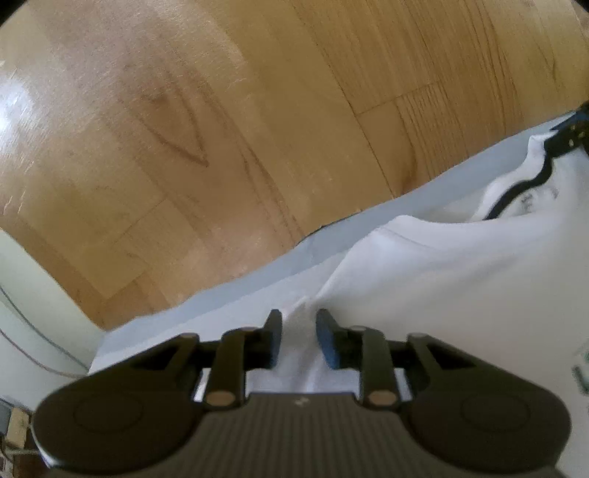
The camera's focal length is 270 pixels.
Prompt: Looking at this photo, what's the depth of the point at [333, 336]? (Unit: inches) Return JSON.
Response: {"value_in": 4.1}

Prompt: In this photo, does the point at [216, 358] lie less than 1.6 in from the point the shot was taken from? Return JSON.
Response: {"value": false}

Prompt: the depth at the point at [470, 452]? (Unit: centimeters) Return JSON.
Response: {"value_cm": 3.5}

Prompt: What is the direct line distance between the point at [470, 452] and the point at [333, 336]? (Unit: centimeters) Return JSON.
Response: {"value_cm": 7.3}

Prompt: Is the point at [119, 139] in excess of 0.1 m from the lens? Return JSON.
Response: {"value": true}

